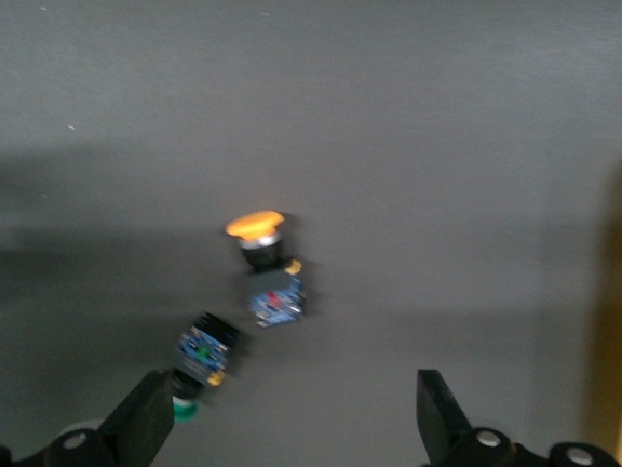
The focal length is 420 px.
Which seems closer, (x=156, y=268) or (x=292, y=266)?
(x=292, y=266)

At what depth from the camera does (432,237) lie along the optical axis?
0.309 metres

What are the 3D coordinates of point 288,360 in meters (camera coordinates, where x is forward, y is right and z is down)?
(0.341, -0.018, 0.104)

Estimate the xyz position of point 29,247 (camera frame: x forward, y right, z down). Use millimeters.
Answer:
(337, -228, 11)

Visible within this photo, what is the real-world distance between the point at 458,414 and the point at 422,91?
231 mm

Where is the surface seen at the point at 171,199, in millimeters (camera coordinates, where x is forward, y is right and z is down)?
(319, -107, -26)

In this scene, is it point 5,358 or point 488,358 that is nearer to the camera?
point 488,358

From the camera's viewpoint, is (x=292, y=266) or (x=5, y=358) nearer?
(x=292, y=266)

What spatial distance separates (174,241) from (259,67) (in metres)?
0.145

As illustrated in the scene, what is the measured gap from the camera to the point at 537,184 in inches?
11.58

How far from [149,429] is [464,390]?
0.276 m

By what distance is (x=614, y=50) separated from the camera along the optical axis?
0.895 ft

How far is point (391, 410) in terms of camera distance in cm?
34.3

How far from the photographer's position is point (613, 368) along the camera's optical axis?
1.040 ft

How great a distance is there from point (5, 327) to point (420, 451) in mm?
369

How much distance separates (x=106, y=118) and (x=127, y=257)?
0.107 meters

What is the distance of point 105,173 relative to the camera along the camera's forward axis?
0.319m

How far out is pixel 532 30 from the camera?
274 millimetres

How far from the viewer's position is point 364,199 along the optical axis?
30.7 cm

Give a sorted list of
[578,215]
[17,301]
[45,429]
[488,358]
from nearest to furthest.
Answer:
[578,215], [488,358], [17,301], [45,429]

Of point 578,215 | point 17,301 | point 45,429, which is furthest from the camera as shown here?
point 45,429

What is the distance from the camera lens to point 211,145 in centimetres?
30.8

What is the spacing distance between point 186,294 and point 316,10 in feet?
0.759
